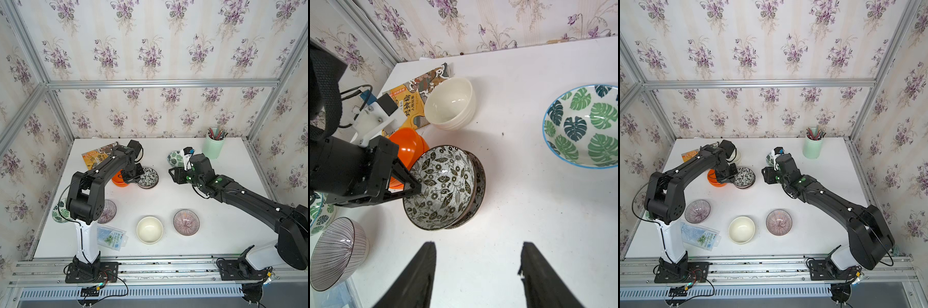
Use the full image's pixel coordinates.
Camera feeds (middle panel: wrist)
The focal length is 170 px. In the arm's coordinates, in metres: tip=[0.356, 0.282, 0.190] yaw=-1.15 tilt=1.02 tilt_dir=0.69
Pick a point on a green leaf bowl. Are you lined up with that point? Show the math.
Green leaf bowl: pixel (599, 125)
Where the gripper would land if it went straight down: (526, 253)
Error right in the picture: about 0.133 m
Error up in the picture: about 0.163 m
Picture right, in the arm's axes = (cos(yaw), sin(yaw)) = (cos(-1.15), sin(-1.15)) = (0.408, -0.913)
Picture up, in the arm's axes = (-sin(yaw), cos(yaw)) = (0.913, 0.408)
Move = error right * picture right + error up * picture up = 0.133 * (0.408, -0.913) + 0.163 * (0.913, 0.408) = (0.203, -0.055) m
New position = tip + move = (0.356, 0.282) + (0.203, -0.055) = (0.559, 0.227) m
Length of the move = sqrt(0.203^2 + (-0.055)^2) = 0.210 m
Lined up (within 0.02 m)? 0.210 >= 0.02, so no
